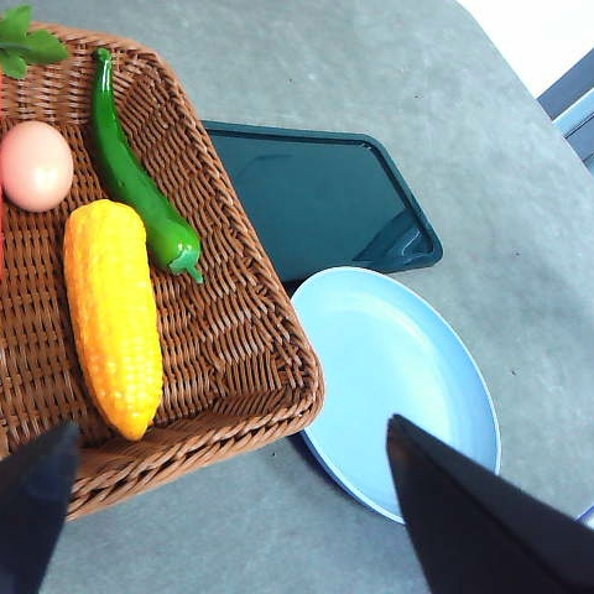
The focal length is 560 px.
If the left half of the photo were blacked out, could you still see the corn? no
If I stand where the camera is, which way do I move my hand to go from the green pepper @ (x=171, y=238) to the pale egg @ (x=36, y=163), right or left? left
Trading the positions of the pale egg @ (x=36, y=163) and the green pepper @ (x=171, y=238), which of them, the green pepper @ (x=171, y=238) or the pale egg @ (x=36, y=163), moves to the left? the green pepper
